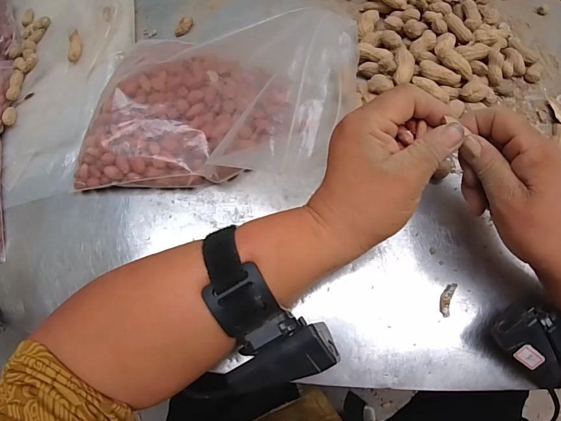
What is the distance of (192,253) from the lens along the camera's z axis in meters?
0.230

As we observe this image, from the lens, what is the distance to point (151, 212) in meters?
0.307

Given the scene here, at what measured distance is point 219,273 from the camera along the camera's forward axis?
22.1cm

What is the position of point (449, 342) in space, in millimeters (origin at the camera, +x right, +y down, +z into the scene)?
(125, 97, 265)

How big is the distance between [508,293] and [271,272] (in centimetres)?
19.3

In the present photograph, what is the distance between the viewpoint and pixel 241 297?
0.215 meters

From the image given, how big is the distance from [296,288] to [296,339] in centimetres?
3.1

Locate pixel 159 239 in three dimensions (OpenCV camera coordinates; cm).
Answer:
(-9.5, 2.1, 30.0)

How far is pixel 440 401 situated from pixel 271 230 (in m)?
0.390

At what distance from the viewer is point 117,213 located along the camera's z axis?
1.016 ft

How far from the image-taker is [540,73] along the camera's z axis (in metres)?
0.323

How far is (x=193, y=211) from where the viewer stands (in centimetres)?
30.6

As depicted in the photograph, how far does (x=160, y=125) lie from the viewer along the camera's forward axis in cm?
29.7

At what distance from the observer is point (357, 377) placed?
0.867 feet

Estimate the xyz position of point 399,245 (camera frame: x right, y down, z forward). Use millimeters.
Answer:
(89, 26, 290)
